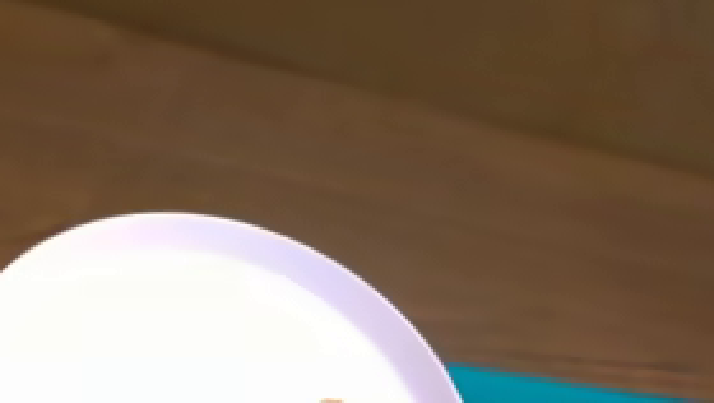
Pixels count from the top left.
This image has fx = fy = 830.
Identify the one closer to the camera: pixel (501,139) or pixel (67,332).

That would be pixel (67,332).

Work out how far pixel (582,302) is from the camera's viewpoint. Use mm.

Its depth is about 478 mm.

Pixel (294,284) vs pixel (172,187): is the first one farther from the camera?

No

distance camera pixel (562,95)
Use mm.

About 653 mm.

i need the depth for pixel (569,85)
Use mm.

About 647 mm.

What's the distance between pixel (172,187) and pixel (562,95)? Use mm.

342 mm or so.

